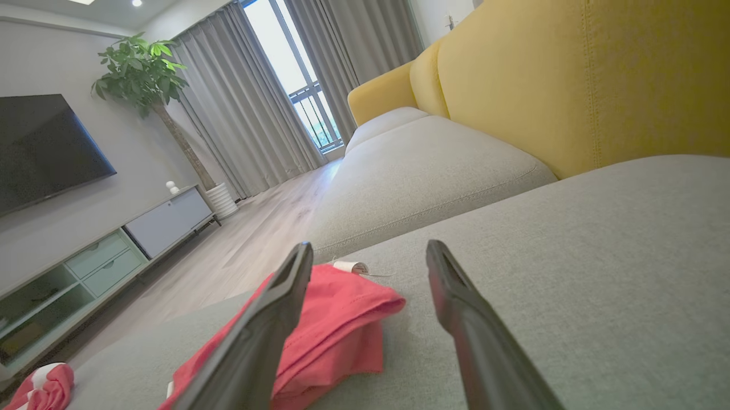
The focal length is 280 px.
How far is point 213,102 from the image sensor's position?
349.8 centimetres

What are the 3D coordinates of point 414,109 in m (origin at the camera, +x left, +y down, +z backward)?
(-0.337, -0.817, -1.939)

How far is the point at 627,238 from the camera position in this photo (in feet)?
0.76

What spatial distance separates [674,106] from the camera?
0.40m

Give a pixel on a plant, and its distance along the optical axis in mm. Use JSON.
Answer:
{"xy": [140, 69], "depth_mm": 2516}

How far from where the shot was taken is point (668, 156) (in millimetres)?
347

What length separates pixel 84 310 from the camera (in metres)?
1.65

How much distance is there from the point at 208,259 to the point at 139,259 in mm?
508

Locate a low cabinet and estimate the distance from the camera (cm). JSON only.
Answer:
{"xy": [114, 240], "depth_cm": 191.4}

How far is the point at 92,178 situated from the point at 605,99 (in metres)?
3.09

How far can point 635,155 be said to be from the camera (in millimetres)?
434

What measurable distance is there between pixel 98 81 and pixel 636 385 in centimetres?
374.0

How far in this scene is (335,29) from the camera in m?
3.11

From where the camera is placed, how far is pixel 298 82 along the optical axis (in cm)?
353.7

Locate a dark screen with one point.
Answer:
(40, 148)

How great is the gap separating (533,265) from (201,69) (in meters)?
4.25

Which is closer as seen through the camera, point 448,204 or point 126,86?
point 448,204

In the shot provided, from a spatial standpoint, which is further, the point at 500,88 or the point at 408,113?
the point at 408,113

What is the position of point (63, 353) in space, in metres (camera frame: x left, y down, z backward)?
(1.853, 0.779, -1.618)

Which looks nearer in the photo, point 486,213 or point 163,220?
point 486,213

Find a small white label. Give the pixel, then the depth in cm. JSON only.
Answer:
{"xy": [348, 266], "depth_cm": 24.8}
